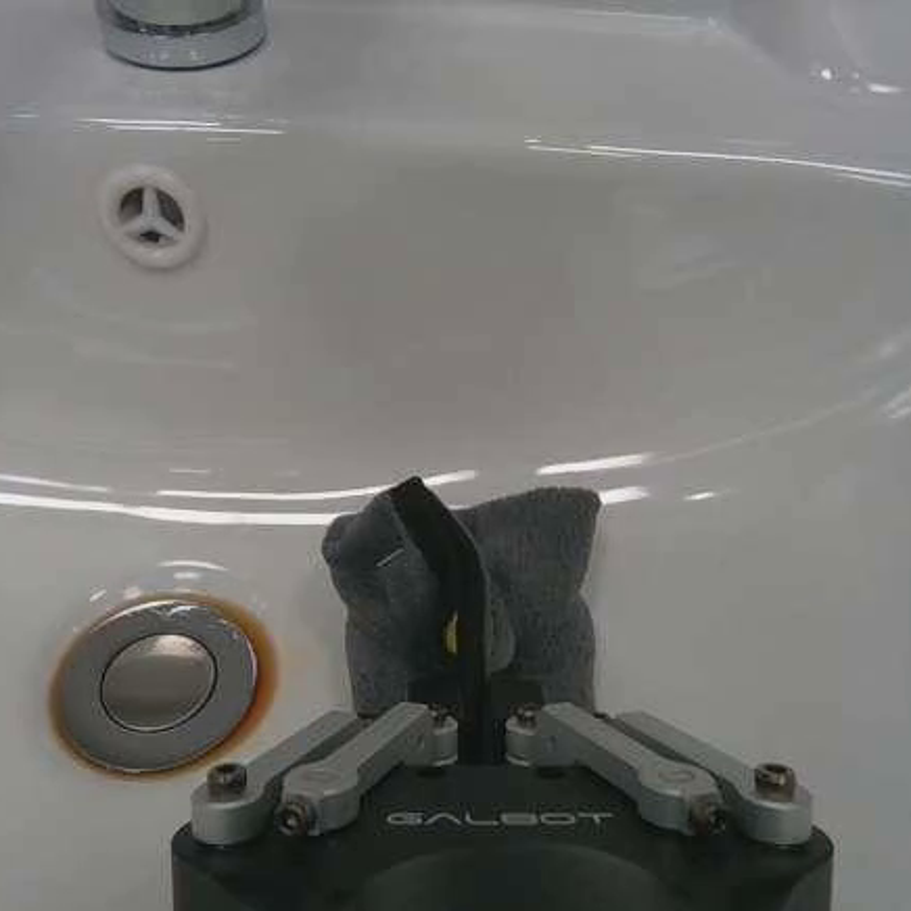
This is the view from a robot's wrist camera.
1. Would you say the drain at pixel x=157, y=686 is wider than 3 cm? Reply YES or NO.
YES.
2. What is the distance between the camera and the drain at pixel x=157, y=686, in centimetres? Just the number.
25.0
